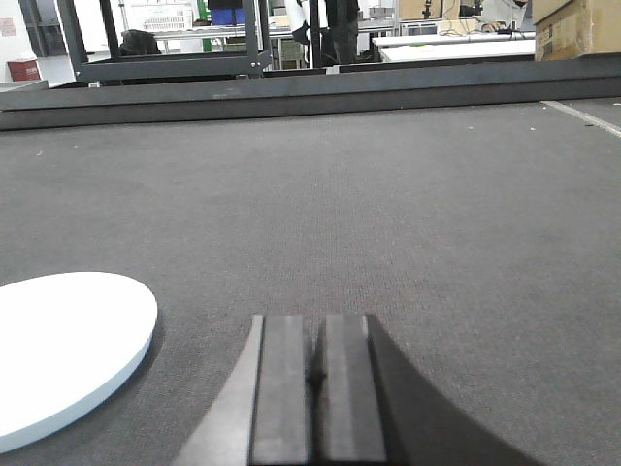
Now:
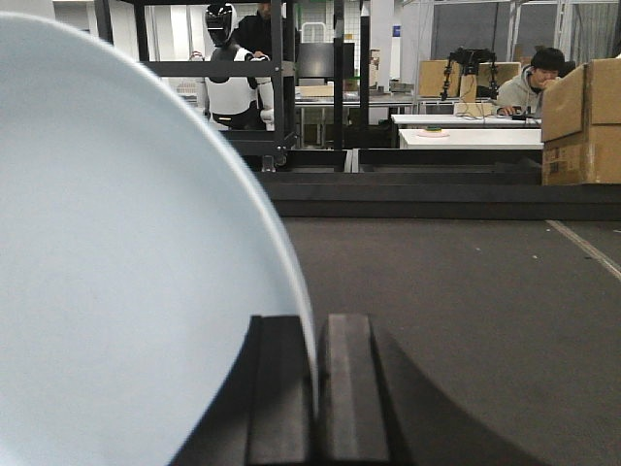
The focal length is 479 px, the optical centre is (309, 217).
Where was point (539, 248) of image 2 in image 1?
[536, 121]
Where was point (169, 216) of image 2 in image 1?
out of view
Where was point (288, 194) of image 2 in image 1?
[262, 92]
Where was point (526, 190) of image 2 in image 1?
[520, 70]
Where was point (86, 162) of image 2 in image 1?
out of view
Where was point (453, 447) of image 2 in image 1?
on the gripper
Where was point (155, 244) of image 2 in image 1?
out of view
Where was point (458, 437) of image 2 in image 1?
on the gripper
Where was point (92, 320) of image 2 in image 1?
out of view
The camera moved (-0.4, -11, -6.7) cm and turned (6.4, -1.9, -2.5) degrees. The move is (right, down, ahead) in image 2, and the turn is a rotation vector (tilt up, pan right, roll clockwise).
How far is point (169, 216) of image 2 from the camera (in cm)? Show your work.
Same point in image 1: out of view, so can't triangulate
Depth by eye ~ 13.6 cm
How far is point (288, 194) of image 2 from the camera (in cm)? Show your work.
Same point in image 1: (262, 92)
Lens distortion: small
With the camera's turn undone = (262, 92) rotated by (-6.4, 1.9, 2.5) degrees = (283, 146)
Shift in y = 146 - 194 = -48 px
Pixels from centre = 146 - 217 = -71 px
Depth = (focal length * move down - pixels from centre * move ahead) / shift = (479 * (-11) - (-71) * (-6.7)) / (-48) = (-5269 - 475.7) / (-48) = -5744.7 / (-48) = 119.7 cm
